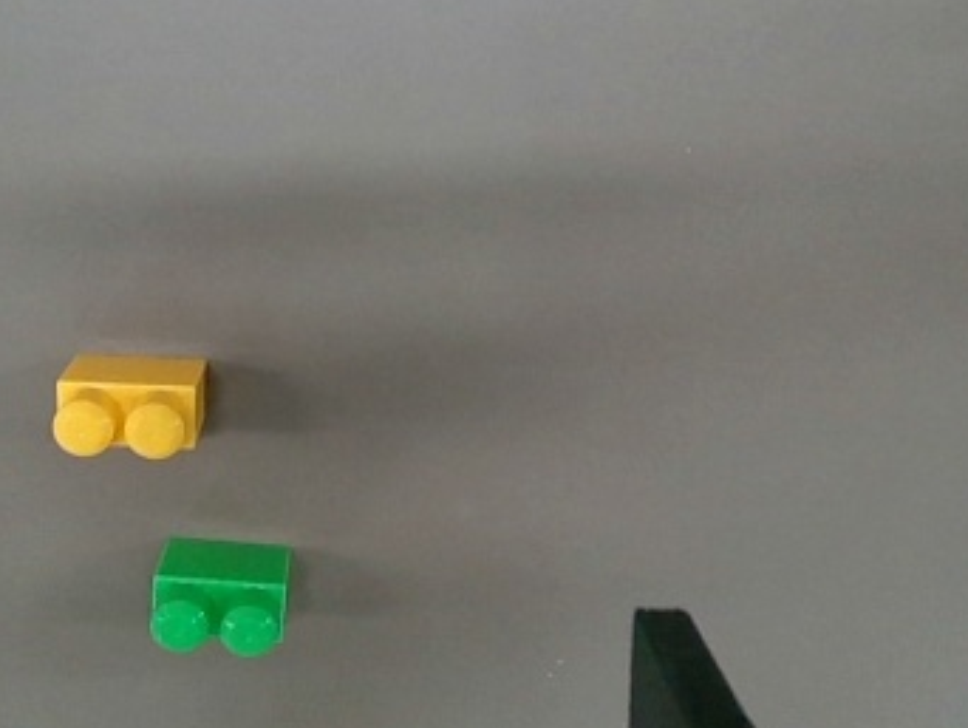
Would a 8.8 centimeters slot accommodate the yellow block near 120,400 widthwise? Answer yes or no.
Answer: Yes.
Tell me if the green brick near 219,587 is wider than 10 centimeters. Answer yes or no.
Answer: No.
